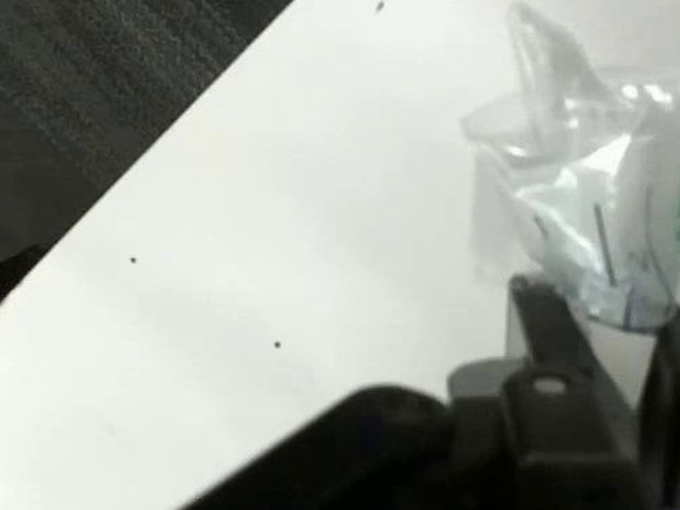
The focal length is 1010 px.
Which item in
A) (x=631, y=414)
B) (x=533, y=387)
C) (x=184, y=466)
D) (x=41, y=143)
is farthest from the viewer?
(x=41, y=143)

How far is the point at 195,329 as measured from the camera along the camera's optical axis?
28.4 centimetres

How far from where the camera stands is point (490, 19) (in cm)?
24.6

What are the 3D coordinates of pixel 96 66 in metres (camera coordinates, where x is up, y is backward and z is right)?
(0.202, -1.115, -0.260)

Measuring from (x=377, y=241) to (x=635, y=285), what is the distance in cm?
10.9

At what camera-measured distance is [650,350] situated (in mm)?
146

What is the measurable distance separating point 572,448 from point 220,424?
194mm

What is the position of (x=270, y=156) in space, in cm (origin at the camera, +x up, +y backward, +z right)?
(2.5, -26.6, -1.8)

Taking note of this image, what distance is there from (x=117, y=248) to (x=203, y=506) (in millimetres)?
188

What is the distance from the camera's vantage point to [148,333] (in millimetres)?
287

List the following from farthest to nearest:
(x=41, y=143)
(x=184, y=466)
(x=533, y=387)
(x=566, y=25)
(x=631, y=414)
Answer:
(x=41, y=143)
(x=184, y=466)
(x=566, y=25)
(x=631, y=414)
(x=533, y=387)

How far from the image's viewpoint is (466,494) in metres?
0.119

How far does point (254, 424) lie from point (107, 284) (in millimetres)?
57

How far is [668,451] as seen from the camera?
136 mm

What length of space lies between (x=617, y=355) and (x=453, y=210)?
0.096 meters

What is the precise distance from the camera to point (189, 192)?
0.897 feet

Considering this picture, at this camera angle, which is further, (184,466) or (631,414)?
(184,466)

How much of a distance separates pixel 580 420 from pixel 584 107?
0.095m

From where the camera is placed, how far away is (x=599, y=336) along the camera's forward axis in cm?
16.9

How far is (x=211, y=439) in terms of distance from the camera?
0.291 meters

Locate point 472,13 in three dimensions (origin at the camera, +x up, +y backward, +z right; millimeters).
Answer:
(59, -246, 32)

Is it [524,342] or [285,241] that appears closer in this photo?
[524,342]
